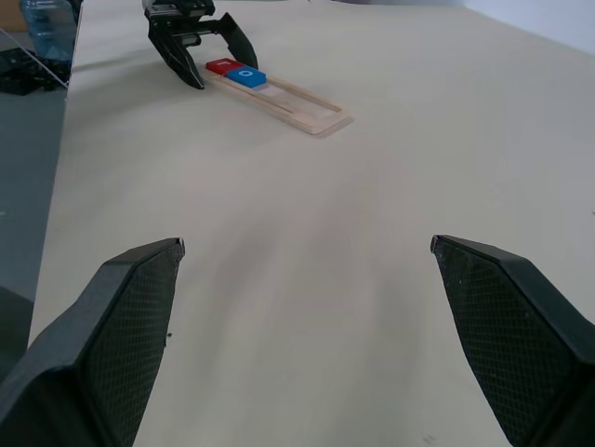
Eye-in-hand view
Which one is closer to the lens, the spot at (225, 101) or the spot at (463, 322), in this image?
the spot at (463, 322)
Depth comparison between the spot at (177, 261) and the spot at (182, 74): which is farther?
the spot at (182, 74)
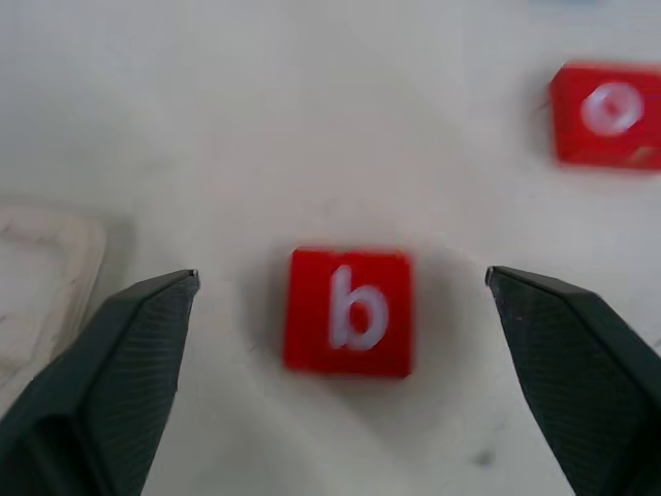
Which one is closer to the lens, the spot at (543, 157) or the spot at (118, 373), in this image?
the spot at (118, 373)
